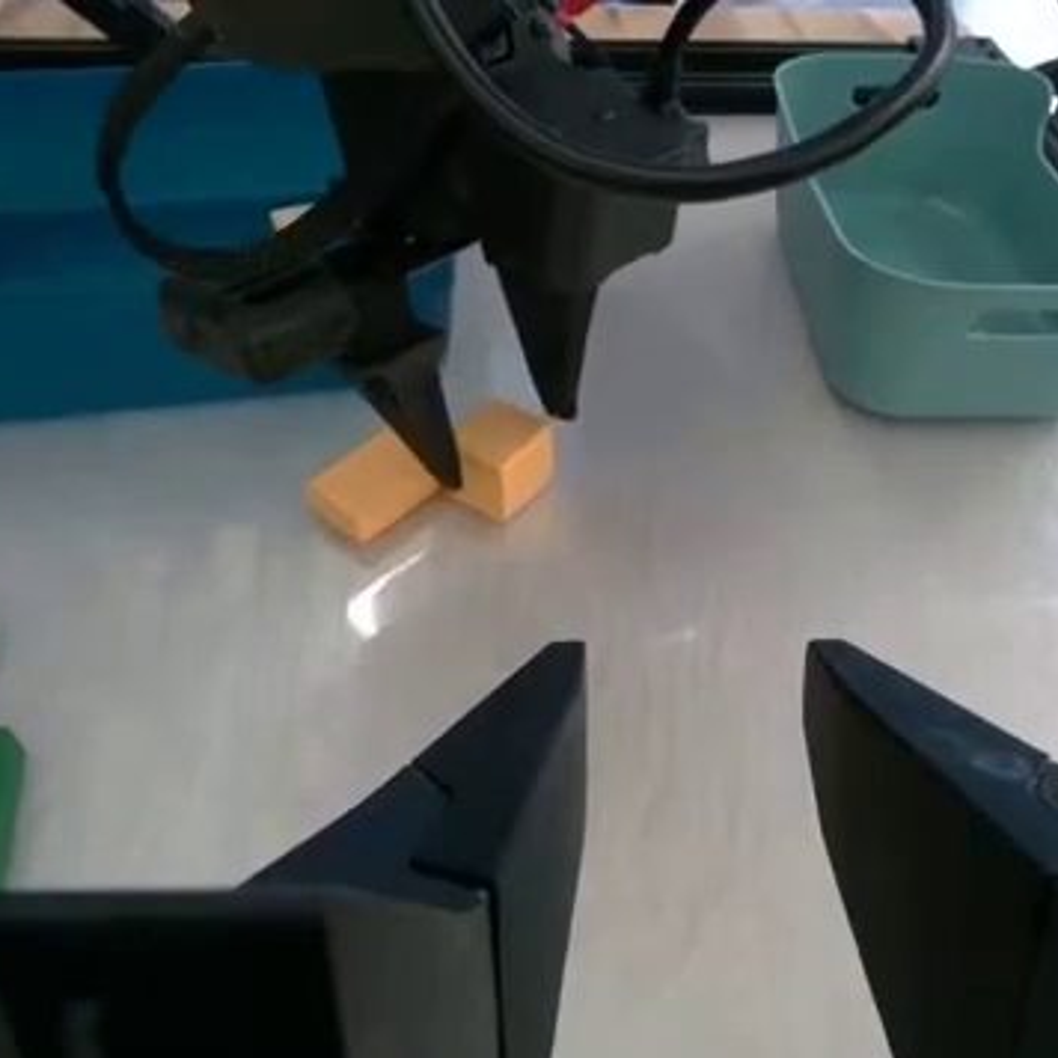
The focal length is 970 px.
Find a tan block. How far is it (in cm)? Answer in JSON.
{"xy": [503, 435], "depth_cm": 35.9}
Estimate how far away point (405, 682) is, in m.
0.32
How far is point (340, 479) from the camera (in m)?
0.36
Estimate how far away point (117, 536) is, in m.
0.35
